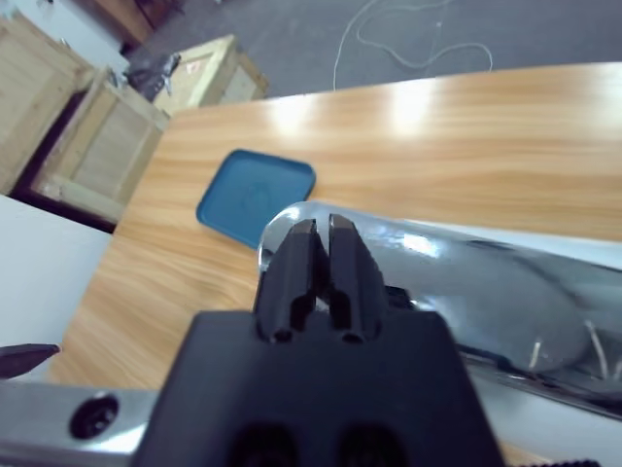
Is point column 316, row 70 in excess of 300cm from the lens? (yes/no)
no
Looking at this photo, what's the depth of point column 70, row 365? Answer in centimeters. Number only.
61.5
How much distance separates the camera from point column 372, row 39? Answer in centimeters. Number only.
166.6
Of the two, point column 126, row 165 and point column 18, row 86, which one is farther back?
point column 126, row 165
